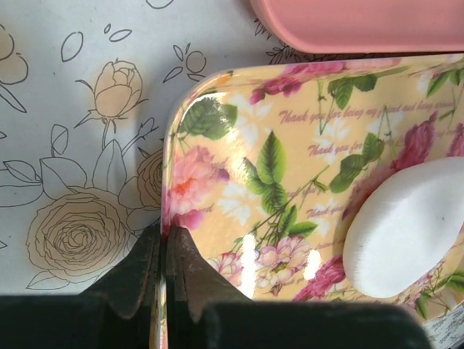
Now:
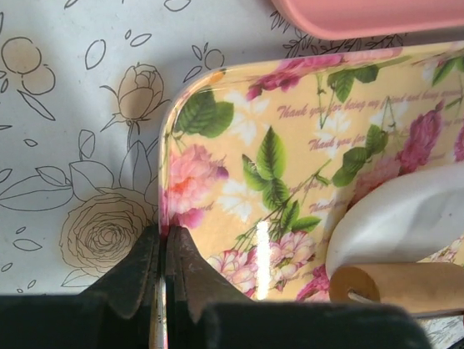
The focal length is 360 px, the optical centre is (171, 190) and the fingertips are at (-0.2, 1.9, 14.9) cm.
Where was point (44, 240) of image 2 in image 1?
[10, 238]
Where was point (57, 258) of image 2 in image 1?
[23, 258]
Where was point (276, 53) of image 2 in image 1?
[259, 60]
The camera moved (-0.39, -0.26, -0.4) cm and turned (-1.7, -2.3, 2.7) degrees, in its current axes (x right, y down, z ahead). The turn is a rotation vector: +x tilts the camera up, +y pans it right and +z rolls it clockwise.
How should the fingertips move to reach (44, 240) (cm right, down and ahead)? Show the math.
In image 1: (10, 238)
Lens distortion: small
Without the rotation = (10, 238) rotated by (1.7, 2.3, -2.7) degrees = (30, 233)
Parallax in x = 30 - 44 = -14 px
Pixels from centre = 30 - 171 = -141 px
Depth = (focal length * move right - pixels from centre * move ahead) / parallax = (360 * (-0.39) - (-141) * (-0.4)) / (-14) = (-140.4 - 56.4) / (-14) = -196.8 / (-14) = 14.1 cm
Right of the camera = (x - centre x) * depth / focal length = (44 - 171) * 14.1 / 360 = -5.0 cm
Down from the camera = (y - centre y) * depth / focal length = (240 - 190) * 14.1 / 360 = 2.0 cm
From the fingertips = (right, down, depth) - fingertips = (-5.0, 2.0, 14.1) - (-0.2, 1.9, 14.9) = (-4.8, 0.1, -0.8) cm
Would closing now pinch that exact spot? maybe
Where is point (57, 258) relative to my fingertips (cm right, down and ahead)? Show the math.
In image 1: (23, 258)
Lens distortion: small
Without the rotation = (23, 258) rotated by (1.7, 2.3, -2.7) degrees = (43, 252)
Parallax in x = 43 - 57 = -14 px
Pixels from centre = 43 - 171 = -128 px
Depth = (focal length * move right - pixels from centre * move ahead) / parallax = (360 * (-0.39) - (-128) * (-0.4)) / (-14) = (-140.4 - 51.2) / (-14) = -191.6 / (-14) = 13.7 cm
Right of the camera = (x - centre x) * depth / focal length = (57 - 171) * 13.7 / 360 = -4.3 cm
Down from the camera = (y - centre y) * depth / focal length = (258 - 190) * 13.7 / 360 = 2.6 cm
From the fingertips = (right, down, depth) - fingertips = (-4.3, 2.6, 13.7) - (-0.2, 1.9, 14.9) = (-4.1, 0.7, -1.2) cm
Would closing now pinch that exact spot? maybe
